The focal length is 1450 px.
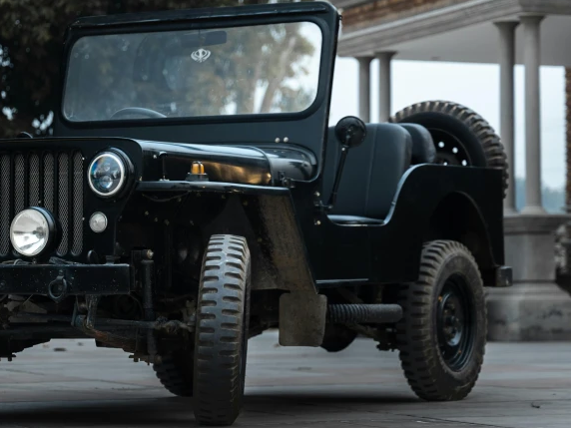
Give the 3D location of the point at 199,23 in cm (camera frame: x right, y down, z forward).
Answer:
(-48, -107, 810)

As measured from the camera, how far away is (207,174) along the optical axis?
6.53 meters

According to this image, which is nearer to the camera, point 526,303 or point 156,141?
point 156,141

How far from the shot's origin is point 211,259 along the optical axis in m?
6.28

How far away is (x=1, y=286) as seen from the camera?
6115mm

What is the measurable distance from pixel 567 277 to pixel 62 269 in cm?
1622

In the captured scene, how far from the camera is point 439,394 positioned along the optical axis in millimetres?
8250

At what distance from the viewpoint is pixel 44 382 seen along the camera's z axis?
968cm

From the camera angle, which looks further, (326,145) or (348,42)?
(348,42)

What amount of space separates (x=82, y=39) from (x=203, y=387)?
2.90 metres

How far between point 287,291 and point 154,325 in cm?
124

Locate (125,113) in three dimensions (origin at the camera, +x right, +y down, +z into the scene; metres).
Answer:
(-0.89, -0.56, 8.03)

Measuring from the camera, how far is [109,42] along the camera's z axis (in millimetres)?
8349

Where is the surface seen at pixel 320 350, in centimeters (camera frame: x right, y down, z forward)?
(35, 137, 1448)

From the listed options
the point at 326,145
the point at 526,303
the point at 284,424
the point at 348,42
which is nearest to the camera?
the point at 284,424

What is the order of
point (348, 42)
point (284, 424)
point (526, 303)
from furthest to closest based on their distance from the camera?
point (348, 42)
point (526, 303)
point (284, 424)

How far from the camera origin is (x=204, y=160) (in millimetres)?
6635

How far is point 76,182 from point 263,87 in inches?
106

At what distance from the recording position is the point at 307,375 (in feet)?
35.0

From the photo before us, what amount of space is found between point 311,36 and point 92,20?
1.29 metres

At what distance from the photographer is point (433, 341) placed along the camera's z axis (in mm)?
8177

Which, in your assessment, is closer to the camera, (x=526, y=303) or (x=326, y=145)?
(x=326, y=145)

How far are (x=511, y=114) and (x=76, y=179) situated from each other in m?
11.7
